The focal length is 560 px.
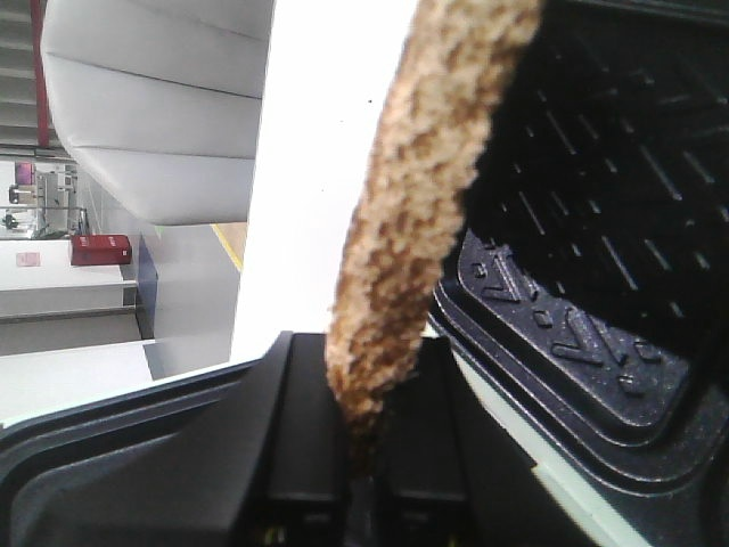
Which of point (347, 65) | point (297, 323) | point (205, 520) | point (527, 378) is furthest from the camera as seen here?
point (297, 323)

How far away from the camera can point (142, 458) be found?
0.073 metres

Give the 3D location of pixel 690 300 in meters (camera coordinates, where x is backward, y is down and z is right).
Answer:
(-0.138, 0.013, 0.079)

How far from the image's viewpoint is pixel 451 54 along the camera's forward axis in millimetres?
72

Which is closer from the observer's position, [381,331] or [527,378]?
[381,331]

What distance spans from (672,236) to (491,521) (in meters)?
0.103

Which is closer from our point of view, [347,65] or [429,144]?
[429,144]

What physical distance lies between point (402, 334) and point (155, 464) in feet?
0.128

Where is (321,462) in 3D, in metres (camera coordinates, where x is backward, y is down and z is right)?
(-0.079, 0.030, -0.006)

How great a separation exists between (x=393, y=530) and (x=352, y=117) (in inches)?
13.36

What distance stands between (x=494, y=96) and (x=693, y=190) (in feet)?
0.290

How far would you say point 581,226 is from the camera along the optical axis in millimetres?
167

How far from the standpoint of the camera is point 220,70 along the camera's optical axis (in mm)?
1024

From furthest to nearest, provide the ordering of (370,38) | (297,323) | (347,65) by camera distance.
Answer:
(297,323)
(347,65)
(370,38)

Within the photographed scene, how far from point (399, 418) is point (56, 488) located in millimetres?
136

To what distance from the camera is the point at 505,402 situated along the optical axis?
188 millimetres

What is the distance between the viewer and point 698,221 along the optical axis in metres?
0.136

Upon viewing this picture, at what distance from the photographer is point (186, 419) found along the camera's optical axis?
0.191 meters

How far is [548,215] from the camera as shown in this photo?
0.582 feet

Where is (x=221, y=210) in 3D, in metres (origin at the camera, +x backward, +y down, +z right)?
(-1.055, -0.072, -0.272)

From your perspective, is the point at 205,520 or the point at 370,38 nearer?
the point at 205,520

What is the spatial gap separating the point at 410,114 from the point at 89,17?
1039mm

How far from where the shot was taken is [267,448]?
0.078m
